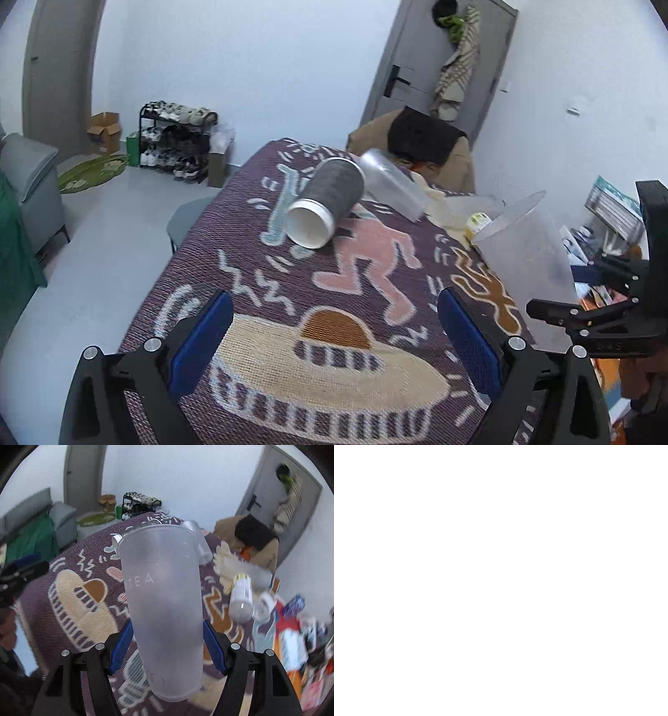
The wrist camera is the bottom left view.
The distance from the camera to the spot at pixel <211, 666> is 207 mm.
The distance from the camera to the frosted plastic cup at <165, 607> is 96 mm.
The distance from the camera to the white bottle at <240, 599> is 260 mm.
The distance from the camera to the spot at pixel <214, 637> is 86 mm.
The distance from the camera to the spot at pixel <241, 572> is 337 mm.
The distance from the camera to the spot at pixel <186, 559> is 104 mm.
